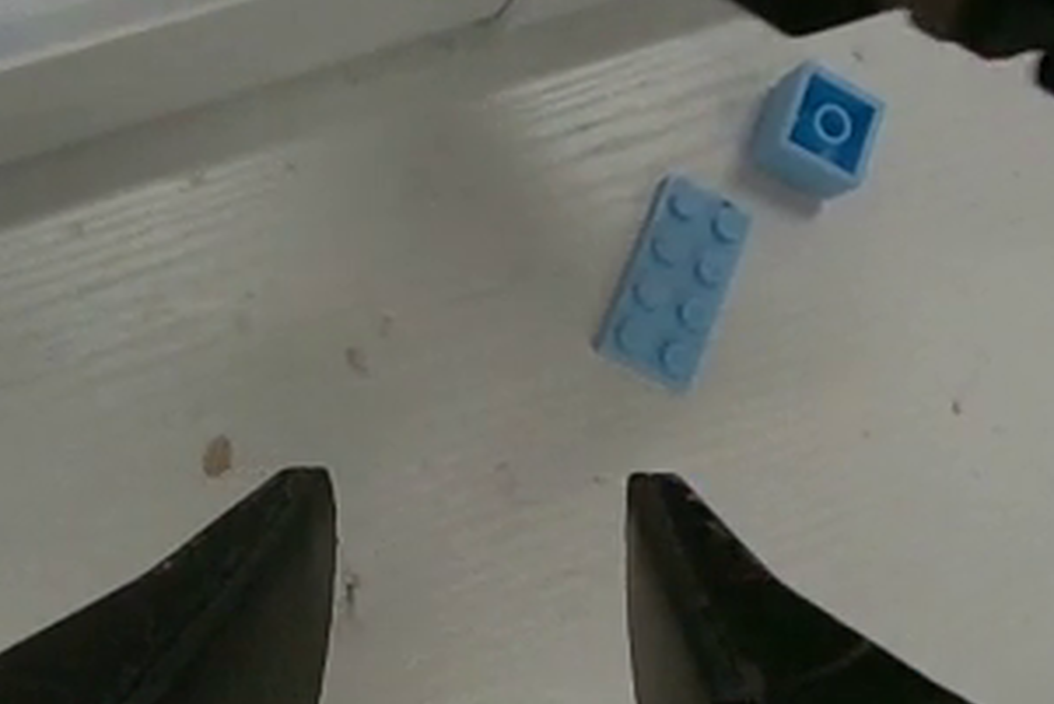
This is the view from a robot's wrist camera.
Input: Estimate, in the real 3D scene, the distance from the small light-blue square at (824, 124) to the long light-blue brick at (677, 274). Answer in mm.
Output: The real-world distance between the small light-blue square at (824, 124) and the long light-blue brick at (677, 274) is approximately 36 millimeters.
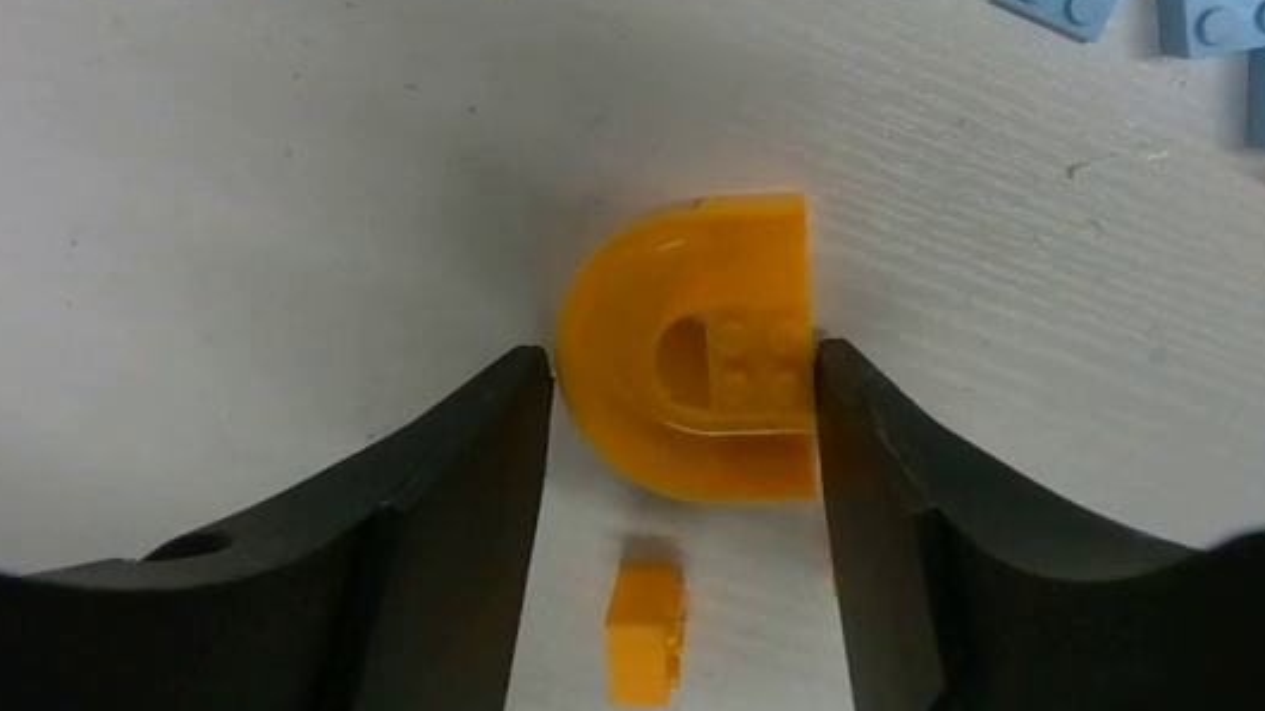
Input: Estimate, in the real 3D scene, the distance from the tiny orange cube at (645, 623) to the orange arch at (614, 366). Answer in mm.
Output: The real-world distance between the tiny orange cube at (645, 623) and the orange arch at (614, 366) is approximately 43 millimeters.
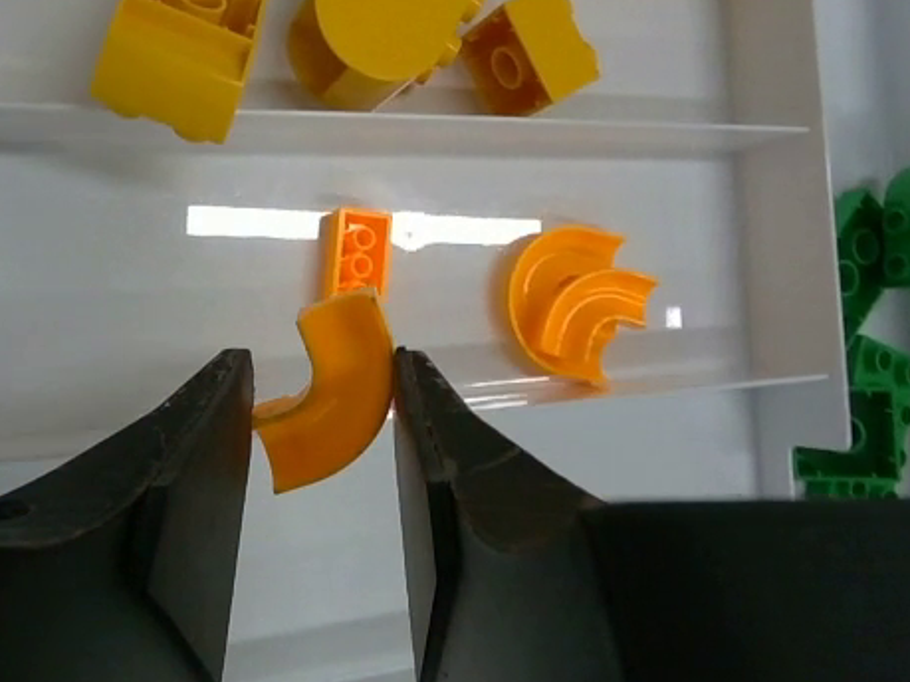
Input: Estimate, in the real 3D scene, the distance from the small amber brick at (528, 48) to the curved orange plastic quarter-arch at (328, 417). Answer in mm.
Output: The real-world distance between the small amber brick at (528, 48) and the curved orange plastic quarter-arch at (328, 417) is approximately 126 millimeters.
